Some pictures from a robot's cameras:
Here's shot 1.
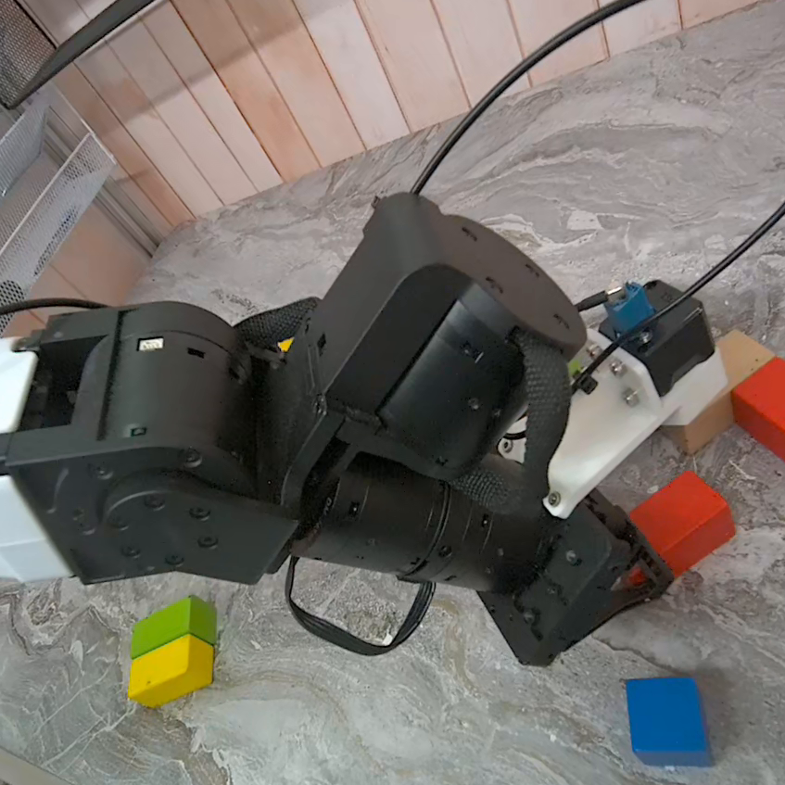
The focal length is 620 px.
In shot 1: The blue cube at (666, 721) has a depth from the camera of 0.277m.
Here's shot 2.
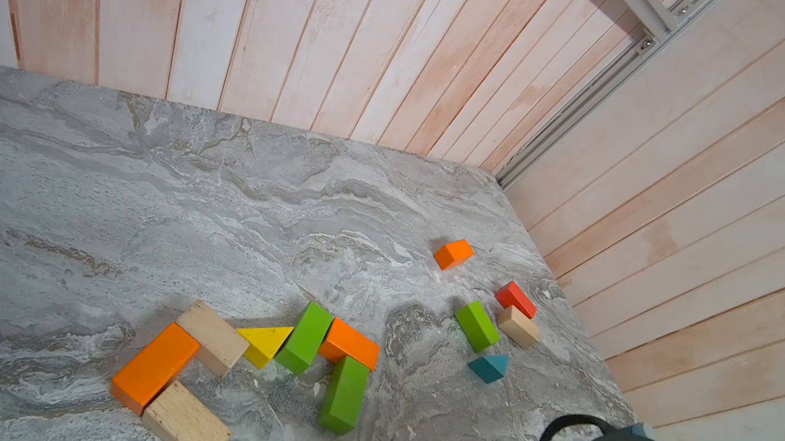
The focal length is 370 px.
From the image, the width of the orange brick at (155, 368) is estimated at 0.031m.
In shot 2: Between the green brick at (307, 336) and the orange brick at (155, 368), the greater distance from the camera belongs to the green brick.
